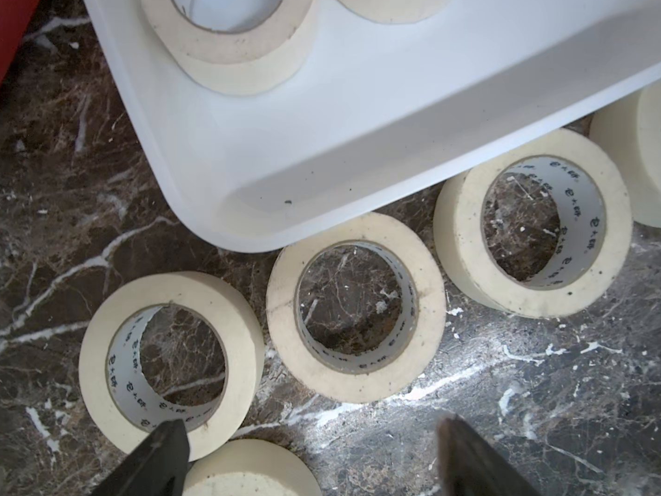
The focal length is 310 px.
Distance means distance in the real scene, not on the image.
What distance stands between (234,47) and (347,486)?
29.7 centimetres

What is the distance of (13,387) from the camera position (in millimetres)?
222

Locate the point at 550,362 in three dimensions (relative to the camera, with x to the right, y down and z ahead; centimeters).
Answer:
(16.5, 8.1, 24.4)

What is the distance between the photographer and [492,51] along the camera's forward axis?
0.244 metres

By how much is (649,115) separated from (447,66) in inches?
5.04

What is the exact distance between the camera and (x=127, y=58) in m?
0.166

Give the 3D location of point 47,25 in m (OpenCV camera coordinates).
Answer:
(-0.217, -0.159, 0.231)

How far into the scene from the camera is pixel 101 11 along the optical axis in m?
0.161

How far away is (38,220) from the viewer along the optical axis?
0.744 ft

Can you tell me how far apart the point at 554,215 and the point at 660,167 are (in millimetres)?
59

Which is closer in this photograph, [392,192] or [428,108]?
[392,192]

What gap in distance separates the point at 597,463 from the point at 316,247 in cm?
26.3

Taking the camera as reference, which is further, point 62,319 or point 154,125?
point 62,319

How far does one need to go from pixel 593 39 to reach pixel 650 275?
17.1cm

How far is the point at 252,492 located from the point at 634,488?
11.21 inches

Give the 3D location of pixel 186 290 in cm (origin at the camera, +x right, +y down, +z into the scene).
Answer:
(-9.2, 2.6, 19.5)

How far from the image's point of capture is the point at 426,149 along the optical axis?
238 millimetres

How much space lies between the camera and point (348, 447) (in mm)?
235

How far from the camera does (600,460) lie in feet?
0.801

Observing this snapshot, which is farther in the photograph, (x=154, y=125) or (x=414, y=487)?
(x=414, y=487)

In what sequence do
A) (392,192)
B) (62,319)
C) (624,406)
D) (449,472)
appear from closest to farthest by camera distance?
(449,472)
(392,192)
(62,319)
(624,406)

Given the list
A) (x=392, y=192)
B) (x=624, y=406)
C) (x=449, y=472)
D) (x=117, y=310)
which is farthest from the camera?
(x=624, y=406)

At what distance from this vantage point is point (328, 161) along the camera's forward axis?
23.6 cm
